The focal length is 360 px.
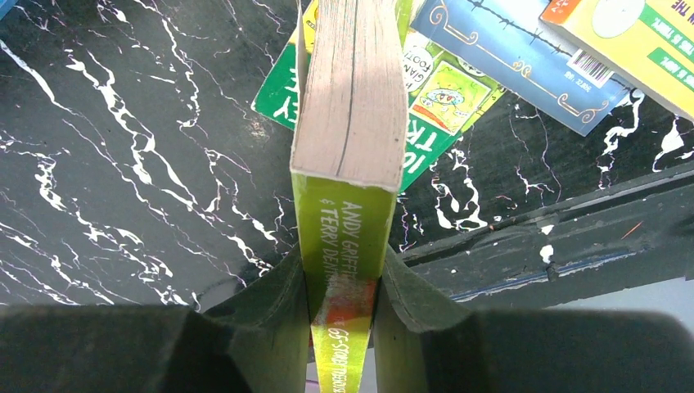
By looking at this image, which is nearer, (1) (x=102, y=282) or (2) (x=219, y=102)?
(2) (x=219, y=102)

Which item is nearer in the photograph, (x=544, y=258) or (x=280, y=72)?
(x=280, y=72)

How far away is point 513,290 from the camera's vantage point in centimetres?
37.5

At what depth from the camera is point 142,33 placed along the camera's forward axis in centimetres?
24.0

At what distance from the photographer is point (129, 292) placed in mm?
425

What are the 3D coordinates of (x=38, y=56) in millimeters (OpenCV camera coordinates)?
(-223, -104, 254)

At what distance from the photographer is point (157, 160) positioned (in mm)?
303

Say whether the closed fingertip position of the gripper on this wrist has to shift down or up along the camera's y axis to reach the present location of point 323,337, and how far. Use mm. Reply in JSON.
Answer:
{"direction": "down", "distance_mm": 36}

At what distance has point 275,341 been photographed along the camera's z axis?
6.1 centimetres

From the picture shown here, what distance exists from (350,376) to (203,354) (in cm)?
15.1

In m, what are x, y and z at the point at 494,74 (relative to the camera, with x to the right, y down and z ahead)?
(0.081, -0.069, 0.194)

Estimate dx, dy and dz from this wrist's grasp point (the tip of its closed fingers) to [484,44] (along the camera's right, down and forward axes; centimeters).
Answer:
(7.9, -9.9, 3.4)

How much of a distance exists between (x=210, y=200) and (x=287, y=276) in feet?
0.834

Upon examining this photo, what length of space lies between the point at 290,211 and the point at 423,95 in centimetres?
16.3

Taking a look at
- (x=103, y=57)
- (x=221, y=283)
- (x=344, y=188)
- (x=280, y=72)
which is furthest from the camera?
(x=221, y=283)

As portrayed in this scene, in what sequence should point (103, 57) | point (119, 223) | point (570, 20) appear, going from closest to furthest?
1. point (570, 20)
2. point (103, 57)
3. point (119, 223)

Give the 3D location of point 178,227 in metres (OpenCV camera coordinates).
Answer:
(-0.169, 0.027, 0.351)

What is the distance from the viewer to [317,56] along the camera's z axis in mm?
83

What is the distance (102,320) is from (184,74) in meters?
0.263

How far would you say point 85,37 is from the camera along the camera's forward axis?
0.799 feet

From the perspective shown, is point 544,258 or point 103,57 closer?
point 103,57

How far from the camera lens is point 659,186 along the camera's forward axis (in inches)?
11.50

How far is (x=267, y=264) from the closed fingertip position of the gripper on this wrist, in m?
0.247

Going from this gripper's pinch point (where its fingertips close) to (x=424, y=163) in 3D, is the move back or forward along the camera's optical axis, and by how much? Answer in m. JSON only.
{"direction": "forward", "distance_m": 0.112}

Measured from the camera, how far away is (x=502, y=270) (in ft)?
1.196

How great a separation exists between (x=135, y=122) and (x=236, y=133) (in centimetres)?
8.2

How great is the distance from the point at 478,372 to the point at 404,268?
0.069 m
